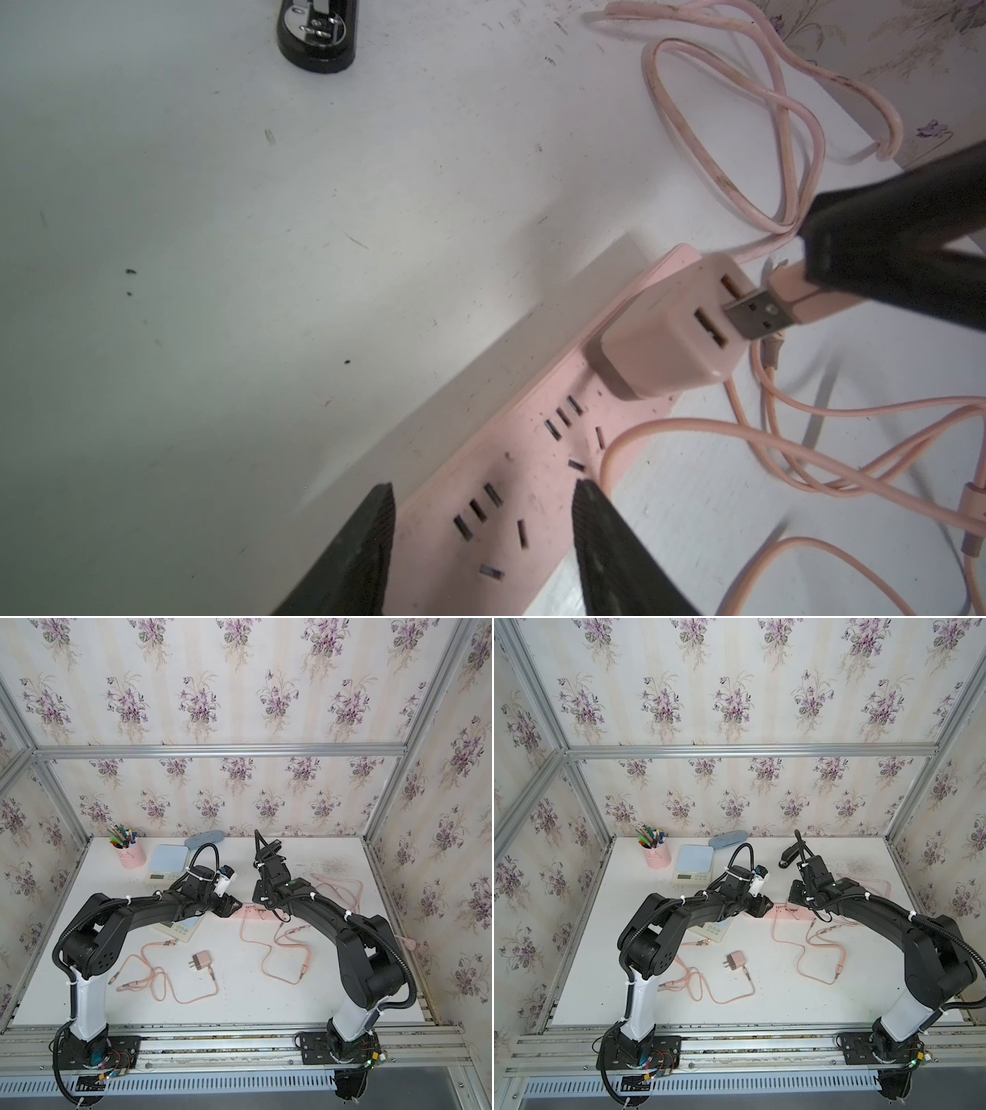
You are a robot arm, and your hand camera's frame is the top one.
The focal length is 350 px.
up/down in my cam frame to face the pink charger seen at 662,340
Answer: Up.
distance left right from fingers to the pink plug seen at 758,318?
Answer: Right: 7.9 centimetres.
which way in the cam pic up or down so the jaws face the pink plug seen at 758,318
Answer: Up.
